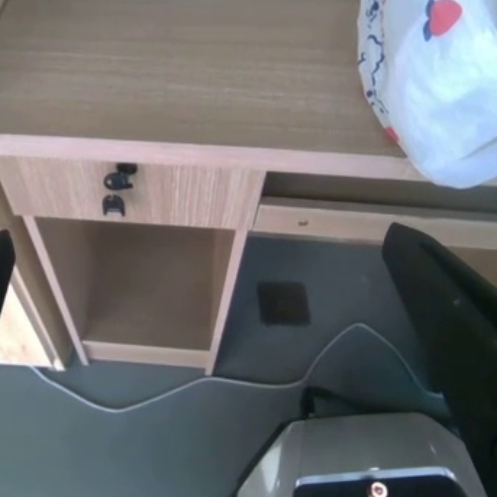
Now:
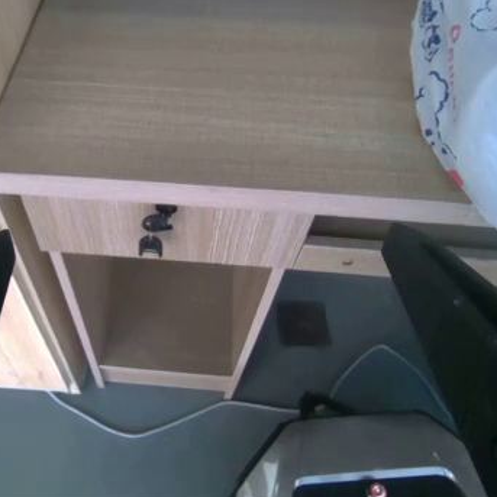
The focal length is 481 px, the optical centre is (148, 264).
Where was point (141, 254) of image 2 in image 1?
[106, 215]
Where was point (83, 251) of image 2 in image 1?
[53, 214]
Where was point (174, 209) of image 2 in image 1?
[134, 168]
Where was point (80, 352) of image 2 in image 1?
[62, 327]
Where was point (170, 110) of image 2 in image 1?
[130, 77]
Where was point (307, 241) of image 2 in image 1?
[263, 200]
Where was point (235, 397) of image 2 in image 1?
[215, 373]
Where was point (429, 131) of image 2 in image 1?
[370, 92]
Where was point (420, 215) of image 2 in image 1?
[361, 169]
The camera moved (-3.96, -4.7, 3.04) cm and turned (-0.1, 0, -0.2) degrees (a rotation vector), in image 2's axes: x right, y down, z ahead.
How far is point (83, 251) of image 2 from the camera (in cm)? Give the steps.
Same point in image 1: (53, 214)
Lens distortion: small
With the camera's turn undone = (53, 214) rotated by (0.1, 0, 0.2) degrees = (53, 213)
Shift in y = 213 - 251 = -38 px
Pixels from centre = 213 - 264 = -51 px
Depth = (focal length · move down - pixels from centre · move ahead) / shift = (481 · (-4.7) - (-51) · 3.04) / (-38) = (-2260.7 - (-155.04)) / (-38) = -2105.66 / (-38) = 55.4 cm
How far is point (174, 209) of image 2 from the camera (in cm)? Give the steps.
Same point in image 1: (134, 168)
Lens distortion: small
With the camera's turn undone = (134, 168) rotated by (0.1, 0, 0.2) degrees = (134, 167)
Shift in y = 167 - 209 = -42 px
Pixels from centre = 167 - 264 = -97 px
Depth = (focal length · move down - pixels from centre · move ahead) / shift = (481 · (-4.7) - (-97) · 3.04) / (-42) = (-2260.7 - (-294.88)) / (-42) = -1965.82 / (-42) = 46.8 cm
